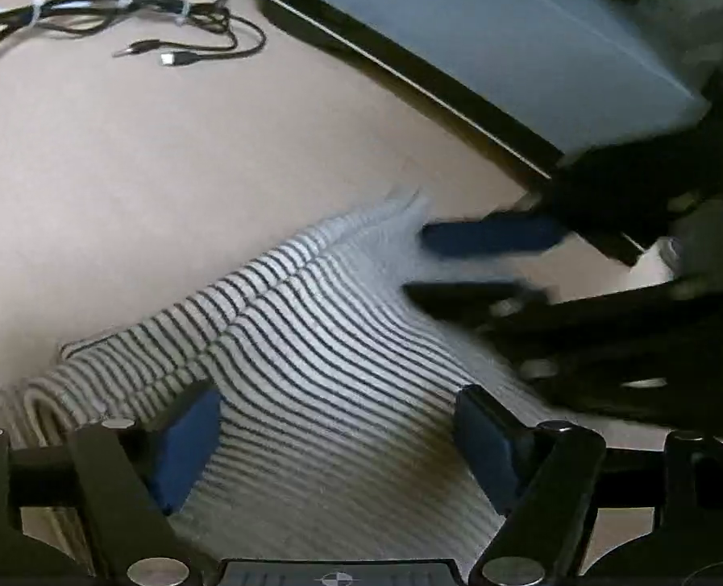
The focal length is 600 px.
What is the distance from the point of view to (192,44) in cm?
39.2

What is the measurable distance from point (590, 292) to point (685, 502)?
0.943 ft

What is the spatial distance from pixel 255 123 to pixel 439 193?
12.0cm

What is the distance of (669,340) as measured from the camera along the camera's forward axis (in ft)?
0.499

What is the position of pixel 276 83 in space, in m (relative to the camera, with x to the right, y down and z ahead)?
(-0.058, -0.143, 0.391)

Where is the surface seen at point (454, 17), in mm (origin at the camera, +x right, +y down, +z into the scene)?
(63, -180, 363)

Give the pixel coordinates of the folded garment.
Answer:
[326,365]

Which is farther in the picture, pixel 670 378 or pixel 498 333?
pixel 498 333

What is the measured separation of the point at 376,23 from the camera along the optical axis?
0.399 m

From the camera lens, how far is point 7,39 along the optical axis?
334 millimetres

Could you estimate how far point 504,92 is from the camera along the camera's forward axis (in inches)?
14.40

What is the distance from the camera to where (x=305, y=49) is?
1.431 feet

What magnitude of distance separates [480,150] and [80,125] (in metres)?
0.265

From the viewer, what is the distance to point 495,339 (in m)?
0.184

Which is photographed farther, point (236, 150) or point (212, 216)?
point (236, 150)

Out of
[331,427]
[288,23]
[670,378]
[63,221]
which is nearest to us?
[670,378]

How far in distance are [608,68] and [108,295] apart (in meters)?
0.296

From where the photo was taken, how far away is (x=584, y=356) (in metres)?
0.165
